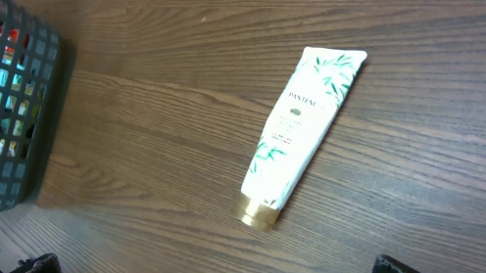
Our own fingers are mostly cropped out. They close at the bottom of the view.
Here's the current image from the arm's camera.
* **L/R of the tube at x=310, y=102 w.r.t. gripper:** Right
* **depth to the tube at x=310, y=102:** 33.5 cm
